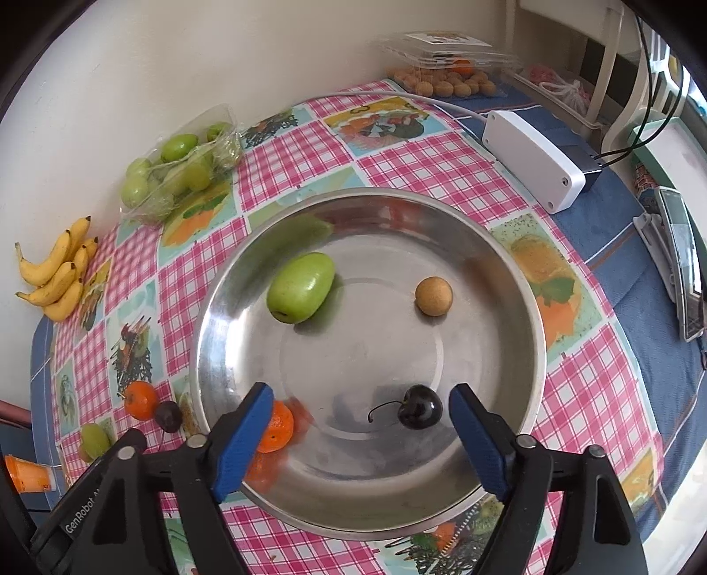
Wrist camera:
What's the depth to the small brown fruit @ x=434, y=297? about 6.6 inches
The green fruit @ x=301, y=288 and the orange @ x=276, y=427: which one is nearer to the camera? the orange
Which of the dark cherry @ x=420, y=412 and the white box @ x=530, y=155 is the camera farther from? the white box
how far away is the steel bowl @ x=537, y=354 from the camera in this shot about 5.2 inches
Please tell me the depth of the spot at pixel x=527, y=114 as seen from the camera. about 9.9 inches
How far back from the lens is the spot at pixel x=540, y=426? about 5.7 inches
